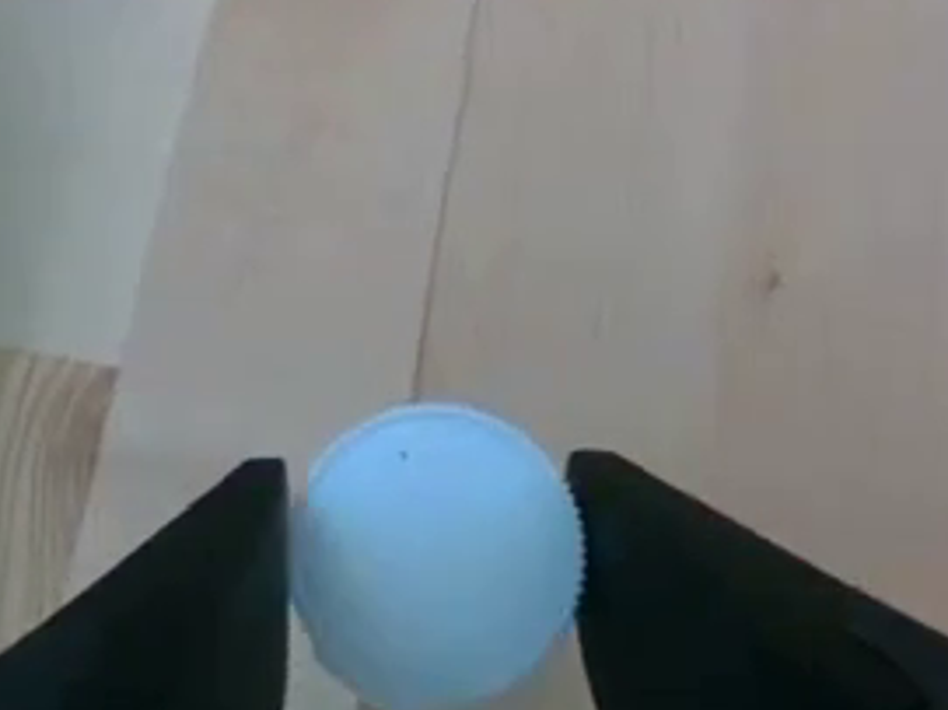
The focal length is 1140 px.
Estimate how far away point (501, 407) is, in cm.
16.8
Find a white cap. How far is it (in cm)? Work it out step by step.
Location: (435, 522)
Edge pixels: (411, 409), (461, 705)
Apparent size = √((461 - 411)² + (705 - 409)²) = 300 px
Physical size ≈ 2.8 cm
Distance = focal length × physical size / apparent size = 1140 × 2.8 / 300 = 10.6 cm
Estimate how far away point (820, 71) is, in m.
0.18
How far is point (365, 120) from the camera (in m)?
0.19
